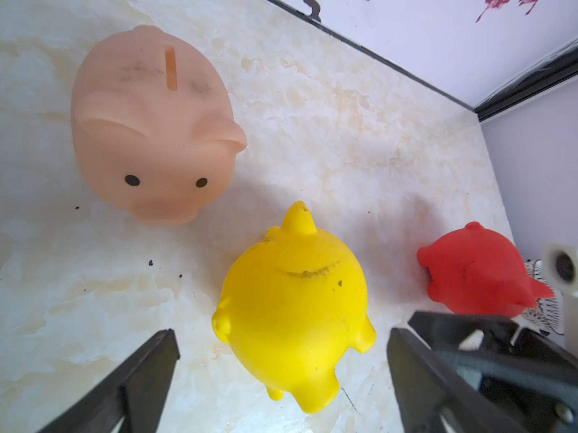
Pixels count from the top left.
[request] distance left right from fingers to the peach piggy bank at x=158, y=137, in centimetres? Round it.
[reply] left by 6
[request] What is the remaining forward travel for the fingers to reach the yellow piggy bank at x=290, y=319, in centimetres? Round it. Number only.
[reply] 3
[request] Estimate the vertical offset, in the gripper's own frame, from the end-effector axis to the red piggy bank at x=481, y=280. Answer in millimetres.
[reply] down by 114
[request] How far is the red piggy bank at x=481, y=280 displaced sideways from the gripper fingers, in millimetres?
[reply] right by 239
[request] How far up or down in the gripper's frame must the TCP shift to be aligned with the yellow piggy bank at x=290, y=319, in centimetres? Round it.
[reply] down by 3
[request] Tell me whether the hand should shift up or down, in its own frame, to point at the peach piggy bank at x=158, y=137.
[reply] up
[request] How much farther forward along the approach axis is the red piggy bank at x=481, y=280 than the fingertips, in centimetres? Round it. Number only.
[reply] 16
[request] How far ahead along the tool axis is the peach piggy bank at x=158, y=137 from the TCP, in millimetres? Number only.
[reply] 64
